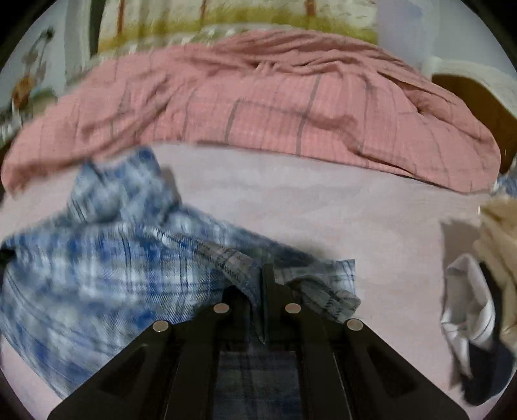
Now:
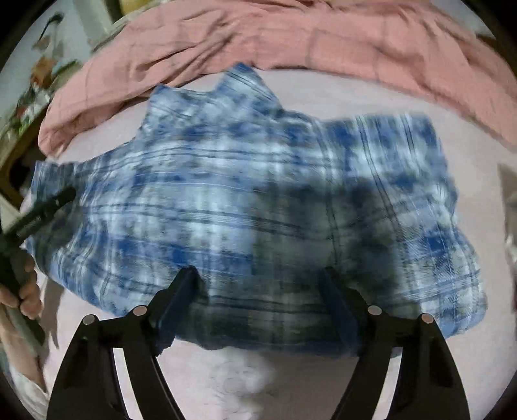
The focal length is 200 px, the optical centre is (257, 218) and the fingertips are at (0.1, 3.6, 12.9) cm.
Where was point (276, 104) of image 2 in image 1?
[167, 199]
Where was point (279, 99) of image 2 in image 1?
[179, 187]
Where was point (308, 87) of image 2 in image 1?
[220, 168]
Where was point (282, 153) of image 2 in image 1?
[138, 281]
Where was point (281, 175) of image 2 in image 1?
[132, 305]
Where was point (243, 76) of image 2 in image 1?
[141, 166]
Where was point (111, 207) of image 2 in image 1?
[20, 296]
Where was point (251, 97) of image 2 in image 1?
[144, 191]
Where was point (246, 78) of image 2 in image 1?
[143, 168]
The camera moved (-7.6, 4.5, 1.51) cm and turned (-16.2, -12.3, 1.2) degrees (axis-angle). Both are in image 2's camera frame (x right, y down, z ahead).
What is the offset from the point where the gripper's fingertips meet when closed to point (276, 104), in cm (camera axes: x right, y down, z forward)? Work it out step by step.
Same point in image 1: (167, 199)
Lens distortion: too large to triangulate
Depth: about 18.7 cm
Right of the camera: about 2.0 cm
Down from the camera: about -12.1 cm
Offset = (right, down, depth) - fingertips = (2.0, -12.1, 18.7) - (0.1, 3.6, 12.9) = (1.9, -15.7, 5.8) cm
Between the fingers? no
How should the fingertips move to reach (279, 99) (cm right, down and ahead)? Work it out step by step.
Same point in image 1: (179, 187)
Lens distortion: too large to triangulate
Depth: about 22.8 cm
Right of the camera: about 2.9 cm
Down from the camera: about -15.7 cm
Offset = (right, down, depth) - fingertips = (2.9, -15.7, 22.8) - (0.1, 3.6, 12.9) = (2.8, -19.3, 9.9) cm
Between the fingers? no
